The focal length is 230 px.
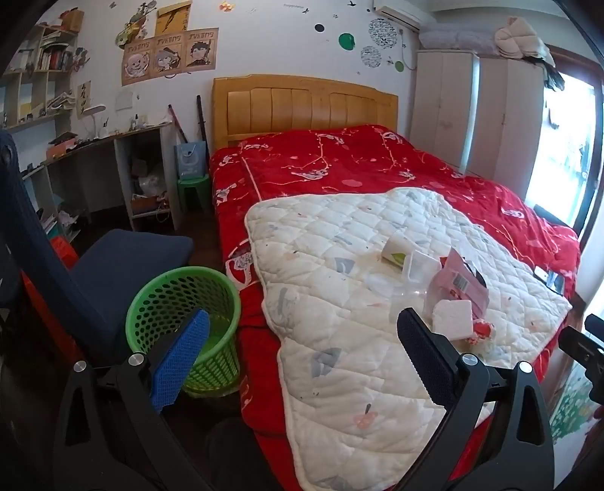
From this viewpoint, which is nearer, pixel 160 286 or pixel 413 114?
pixel 160 286

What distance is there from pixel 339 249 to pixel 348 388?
0.933 ft

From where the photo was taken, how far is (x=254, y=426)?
240mm

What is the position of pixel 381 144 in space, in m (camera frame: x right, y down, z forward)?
(0.622, -0.800, 1.679)

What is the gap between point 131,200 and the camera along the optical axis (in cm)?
132.3

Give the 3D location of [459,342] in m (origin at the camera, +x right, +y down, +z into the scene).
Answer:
(0.228, 0.144, 0.262)

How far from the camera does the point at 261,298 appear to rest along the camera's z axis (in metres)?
0.436

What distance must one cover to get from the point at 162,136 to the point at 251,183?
0.875 m

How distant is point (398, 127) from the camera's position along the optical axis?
2206mm

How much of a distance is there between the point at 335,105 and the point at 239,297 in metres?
1.927

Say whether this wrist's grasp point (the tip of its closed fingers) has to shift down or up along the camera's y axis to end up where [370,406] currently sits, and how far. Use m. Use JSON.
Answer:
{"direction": "down", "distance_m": 0.147}

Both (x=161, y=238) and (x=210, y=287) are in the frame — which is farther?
(x=161, y=238)

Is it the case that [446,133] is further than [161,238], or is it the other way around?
[446,133]

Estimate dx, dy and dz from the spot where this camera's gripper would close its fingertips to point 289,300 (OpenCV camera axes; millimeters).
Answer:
(-22, 52, 226)

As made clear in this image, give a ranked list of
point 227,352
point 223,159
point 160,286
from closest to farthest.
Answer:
point 227,352 → point 160,286 → point 223,159

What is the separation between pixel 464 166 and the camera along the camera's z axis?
69.30 inches

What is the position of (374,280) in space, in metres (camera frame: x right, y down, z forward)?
(0.126, 0.065, 0.402)

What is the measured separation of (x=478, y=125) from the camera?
146.4 centimetres

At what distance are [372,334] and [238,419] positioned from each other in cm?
24.8

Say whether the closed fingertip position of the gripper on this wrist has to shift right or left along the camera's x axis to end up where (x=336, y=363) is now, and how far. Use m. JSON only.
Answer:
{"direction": "right", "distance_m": 0.042}

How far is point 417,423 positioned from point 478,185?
1.509 meters

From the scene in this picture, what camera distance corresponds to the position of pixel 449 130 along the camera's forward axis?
1755mm

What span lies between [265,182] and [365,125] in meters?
1.450

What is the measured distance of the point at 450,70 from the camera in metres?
1.449

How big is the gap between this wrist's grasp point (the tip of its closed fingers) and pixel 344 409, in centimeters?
17.9

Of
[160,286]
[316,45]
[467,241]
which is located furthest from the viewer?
[316,45]

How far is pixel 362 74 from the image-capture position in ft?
5.863
